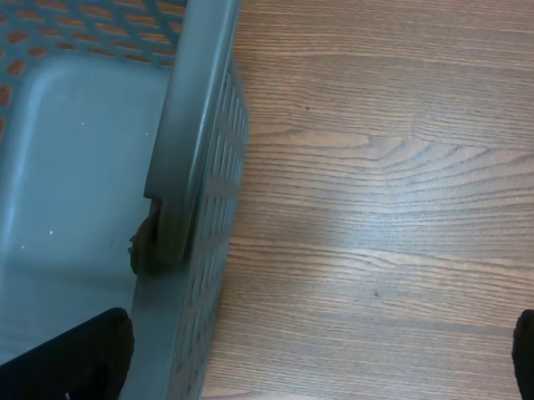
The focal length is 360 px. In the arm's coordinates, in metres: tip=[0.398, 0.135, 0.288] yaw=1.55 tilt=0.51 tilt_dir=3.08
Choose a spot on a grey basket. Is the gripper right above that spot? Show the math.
Grey basket: at (105, 132)
Where the gripper would land: (312, 246)
Offset right in the picture ≈ -0.225 m
Offset up in the picture ≈ 0.121 m
Picture right, in the arm's axes = (cos(yaw), sin(yaw)) = (cos(1.55), sin(1.55)) = (0.021, 1.000)
Picture up, in the arm's axes = (-sin(yaw), cos(yaw)) = (-1.000, 0.021)
Move = offset right × picture right + offset up × picture up = -0.225 × (0.021, 1.000) + 0.121 × (-1.000, 0.021) = (-0.126, -0.222) m
New position = tip + move = (0.398, 0.135) + (-0.126, -0.222) = (0.272, -0.087) m
Distance to move = √((-0.126)² + (-0.222)²) = 0.255 m
Lined up (within 0.02 m)? 0.255 ≥ 0.02, so no
